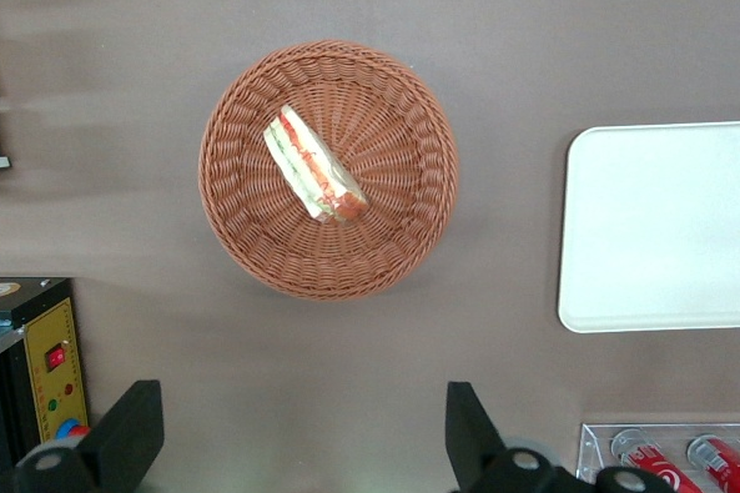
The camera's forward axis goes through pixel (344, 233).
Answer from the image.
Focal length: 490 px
**Give me the position of the sandwich, taking the gripper's closed fingertip point as the reference, in inches along the camera axes (x right, y down, z forward).**
(-0.8, -4.8, 13.1)

